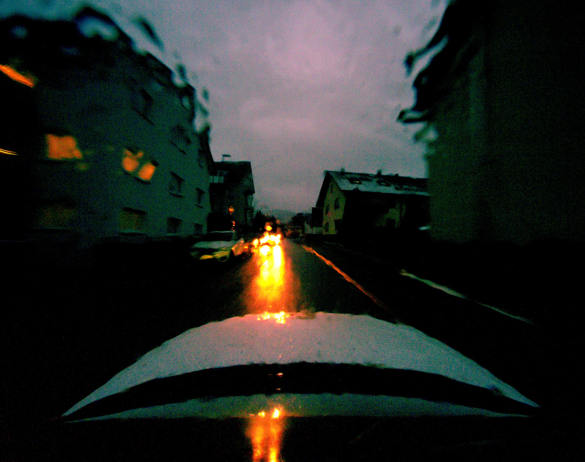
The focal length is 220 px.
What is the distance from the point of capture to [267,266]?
382 inches

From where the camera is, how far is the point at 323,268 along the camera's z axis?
30.6 feet

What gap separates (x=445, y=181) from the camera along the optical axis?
7592 millimetres

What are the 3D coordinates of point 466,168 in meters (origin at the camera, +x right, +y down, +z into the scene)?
(5.14, -1.84, 6.62)

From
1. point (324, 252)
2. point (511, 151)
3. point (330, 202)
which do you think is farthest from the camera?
point (330, 202)

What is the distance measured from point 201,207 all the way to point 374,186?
22.1m

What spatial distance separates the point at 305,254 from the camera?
15.2 metres

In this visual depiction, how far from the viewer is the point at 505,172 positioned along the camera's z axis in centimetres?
530

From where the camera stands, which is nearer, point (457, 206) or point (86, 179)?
point (457, 206)

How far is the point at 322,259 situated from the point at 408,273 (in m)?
5.37

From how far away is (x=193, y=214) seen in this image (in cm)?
1553

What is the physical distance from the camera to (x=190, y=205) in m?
14.9

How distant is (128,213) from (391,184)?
30323mm

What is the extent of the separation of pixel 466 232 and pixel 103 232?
486 inches

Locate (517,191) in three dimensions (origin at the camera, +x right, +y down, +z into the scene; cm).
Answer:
(506, -86, 502)

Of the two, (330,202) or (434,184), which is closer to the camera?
(434,184)

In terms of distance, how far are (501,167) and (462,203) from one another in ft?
4.97

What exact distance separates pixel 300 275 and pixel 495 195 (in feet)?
19.4

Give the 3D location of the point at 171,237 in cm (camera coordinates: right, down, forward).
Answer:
(-727, 43, 1276)

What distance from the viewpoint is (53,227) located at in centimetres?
806

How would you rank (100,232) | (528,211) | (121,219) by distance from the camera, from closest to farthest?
(528,211)
(100,232)
(121,219)

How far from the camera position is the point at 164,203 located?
11.9 m

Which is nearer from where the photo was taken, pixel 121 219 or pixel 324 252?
pixel 121 219
